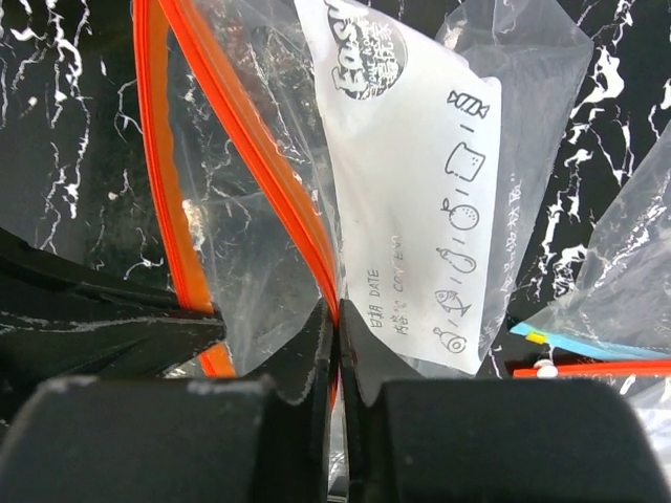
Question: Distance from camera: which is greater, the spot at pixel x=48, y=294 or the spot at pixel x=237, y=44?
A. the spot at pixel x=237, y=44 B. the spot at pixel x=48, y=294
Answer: A. the spot at pixel x=237, y=44

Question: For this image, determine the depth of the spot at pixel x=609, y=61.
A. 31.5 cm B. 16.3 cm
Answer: A. 31.5 cm

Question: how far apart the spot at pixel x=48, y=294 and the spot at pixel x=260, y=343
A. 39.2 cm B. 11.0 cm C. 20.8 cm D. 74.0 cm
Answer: C. 20.8 cm

